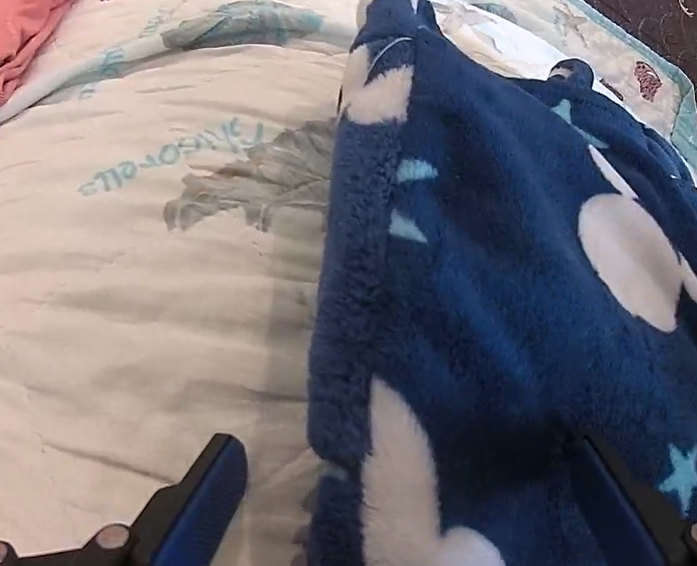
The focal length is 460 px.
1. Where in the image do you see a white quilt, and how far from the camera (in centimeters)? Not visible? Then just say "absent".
[50, 311], 13.5 cm
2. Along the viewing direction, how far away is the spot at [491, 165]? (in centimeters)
12.7
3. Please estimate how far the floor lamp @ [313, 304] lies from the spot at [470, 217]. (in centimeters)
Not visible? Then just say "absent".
absent
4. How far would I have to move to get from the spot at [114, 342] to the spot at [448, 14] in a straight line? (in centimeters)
40.1
